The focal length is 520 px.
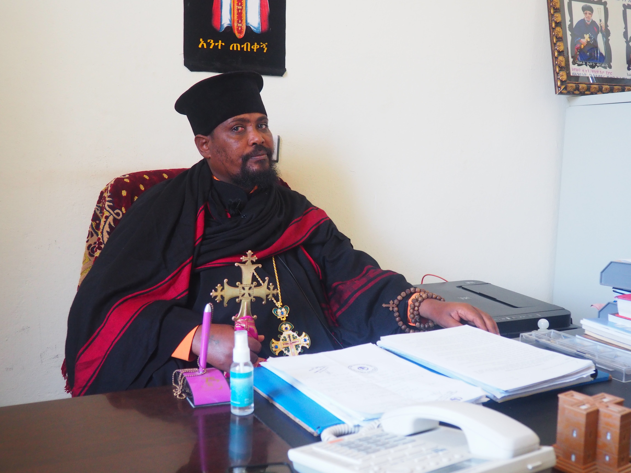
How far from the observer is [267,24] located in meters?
2.08

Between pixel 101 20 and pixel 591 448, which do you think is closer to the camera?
pixel 591 448

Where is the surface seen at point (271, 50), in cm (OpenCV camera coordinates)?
(-18, -76, 210)

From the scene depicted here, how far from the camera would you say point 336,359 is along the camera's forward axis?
1.02m

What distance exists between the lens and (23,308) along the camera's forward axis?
1.86 metres

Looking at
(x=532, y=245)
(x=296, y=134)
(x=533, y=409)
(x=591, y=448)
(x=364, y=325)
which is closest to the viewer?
(x=591, y=448)

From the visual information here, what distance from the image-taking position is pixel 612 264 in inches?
53.3

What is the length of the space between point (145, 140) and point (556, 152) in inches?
80.8

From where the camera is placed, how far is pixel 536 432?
80 cm

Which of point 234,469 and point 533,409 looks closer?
point 234,469

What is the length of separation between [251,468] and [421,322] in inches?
38.2

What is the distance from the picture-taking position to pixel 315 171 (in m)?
2.27

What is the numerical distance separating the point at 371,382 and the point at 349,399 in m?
0.10

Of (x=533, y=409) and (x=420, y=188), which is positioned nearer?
(x=533, y=409)

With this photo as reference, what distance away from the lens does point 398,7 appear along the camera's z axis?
2.29 m

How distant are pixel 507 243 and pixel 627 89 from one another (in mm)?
1007

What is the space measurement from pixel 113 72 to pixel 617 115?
86.5 inches

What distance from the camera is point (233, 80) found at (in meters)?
1.76

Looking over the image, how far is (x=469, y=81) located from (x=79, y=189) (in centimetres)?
180

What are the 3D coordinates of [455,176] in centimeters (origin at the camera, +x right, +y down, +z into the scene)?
(68, -29, 251)

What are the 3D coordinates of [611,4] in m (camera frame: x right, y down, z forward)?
(1.52, -1.20, 2.65)

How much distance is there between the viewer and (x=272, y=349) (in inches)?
62.5

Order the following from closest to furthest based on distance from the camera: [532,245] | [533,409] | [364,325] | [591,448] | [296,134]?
[591,448], [533,409], [364,325], [296,134], [532,245]
